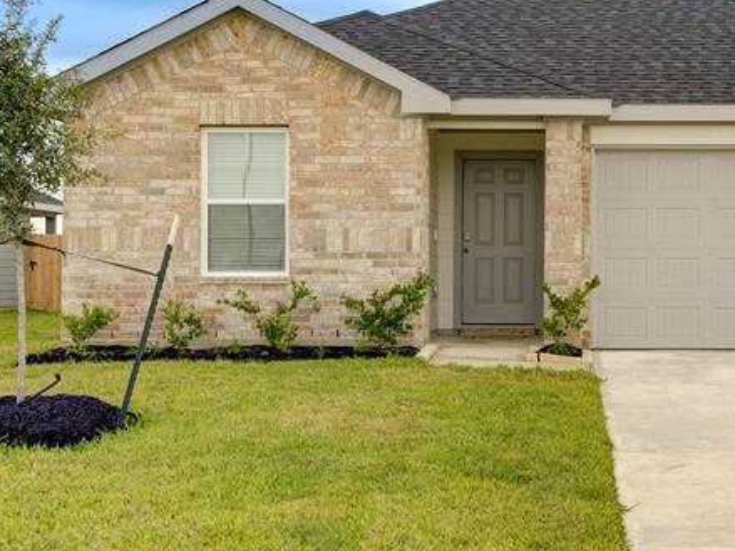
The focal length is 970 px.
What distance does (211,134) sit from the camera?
38.1 feet

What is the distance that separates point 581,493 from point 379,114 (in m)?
6.84

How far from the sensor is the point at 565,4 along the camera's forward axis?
49.1ft

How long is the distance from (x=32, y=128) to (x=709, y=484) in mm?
4859

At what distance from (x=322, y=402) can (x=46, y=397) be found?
196cm

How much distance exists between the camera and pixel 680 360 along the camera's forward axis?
10249 mm

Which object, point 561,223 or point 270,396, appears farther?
point 561,223

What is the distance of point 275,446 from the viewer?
6342mm

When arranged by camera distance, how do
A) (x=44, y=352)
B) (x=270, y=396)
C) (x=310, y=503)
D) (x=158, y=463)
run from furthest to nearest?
(x=44, y=352), (x=270, y=396), (x=158, y=463), (x=310, y=503)

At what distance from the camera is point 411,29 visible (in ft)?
45.4

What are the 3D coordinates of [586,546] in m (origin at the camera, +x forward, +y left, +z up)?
(4.14, -0.95, -1.18)

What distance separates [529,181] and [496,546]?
358 inches

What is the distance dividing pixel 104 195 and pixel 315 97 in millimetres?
2620

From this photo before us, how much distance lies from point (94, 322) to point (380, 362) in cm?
330

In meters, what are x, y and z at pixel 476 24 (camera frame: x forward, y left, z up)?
(14.41, -1.63, 3.76)

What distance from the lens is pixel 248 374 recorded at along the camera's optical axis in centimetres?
966

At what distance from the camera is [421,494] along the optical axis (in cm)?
502

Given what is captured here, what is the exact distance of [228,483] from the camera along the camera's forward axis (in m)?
5.42

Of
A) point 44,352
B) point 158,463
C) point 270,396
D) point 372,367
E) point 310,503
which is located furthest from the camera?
point 44,352

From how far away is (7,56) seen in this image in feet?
22.0

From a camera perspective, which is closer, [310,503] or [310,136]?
[310,503]

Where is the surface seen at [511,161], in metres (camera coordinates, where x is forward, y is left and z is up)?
(12.82, -1.92, 1.52)

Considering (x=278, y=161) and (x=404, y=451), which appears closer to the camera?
(x=404, y=451)
